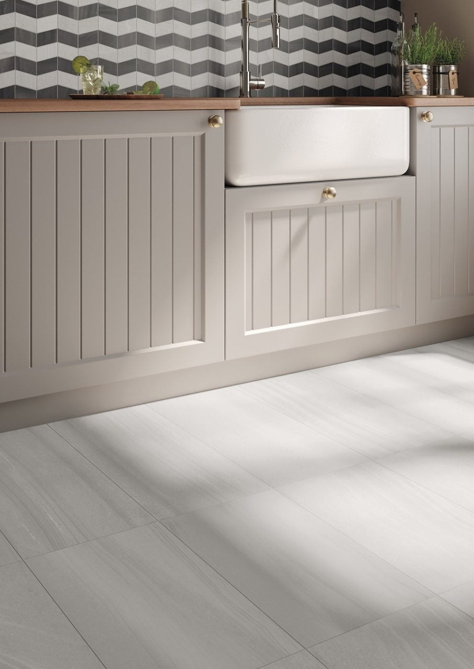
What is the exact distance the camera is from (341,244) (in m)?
3.29

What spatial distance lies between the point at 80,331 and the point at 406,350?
1.36m

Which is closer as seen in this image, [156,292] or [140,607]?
[140,607]

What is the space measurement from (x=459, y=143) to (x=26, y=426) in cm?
192

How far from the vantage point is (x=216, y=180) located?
9.68ft

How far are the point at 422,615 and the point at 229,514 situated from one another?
1.91ft

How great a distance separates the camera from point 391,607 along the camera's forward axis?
1788 mm

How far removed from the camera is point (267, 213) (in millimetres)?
3091

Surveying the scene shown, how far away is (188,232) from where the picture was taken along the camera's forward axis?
2.94 m

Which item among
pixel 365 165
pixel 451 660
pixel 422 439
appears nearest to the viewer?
pixel 451 660

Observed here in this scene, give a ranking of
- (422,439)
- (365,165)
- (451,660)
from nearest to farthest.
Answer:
(451,660)
(422,439)
(365,165)

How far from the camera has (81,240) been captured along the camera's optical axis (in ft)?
9.07

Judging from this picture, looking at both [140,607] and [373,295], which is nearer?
[140,607]

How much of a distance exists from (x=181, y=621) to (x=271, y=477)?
68cm

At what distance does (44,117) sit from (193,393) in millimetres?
1021

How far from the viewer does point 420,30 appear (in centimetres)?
392

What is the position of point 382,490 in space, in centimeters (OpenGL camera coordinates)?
(36, -38, -230)

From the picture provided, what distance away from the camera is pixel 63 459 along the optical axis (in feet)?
8.43

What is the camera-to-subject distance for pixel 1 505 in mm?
2297

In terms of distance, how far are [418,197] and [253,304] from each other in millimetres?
807

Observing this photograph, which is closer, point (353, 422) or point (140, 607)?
point (140, 607)

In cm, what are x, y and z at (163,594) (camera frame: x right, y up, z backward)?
(-14, -50, -187)

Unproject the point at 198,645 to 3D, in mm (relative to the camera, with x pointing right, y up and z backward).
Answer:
(-64, -541, -1695)
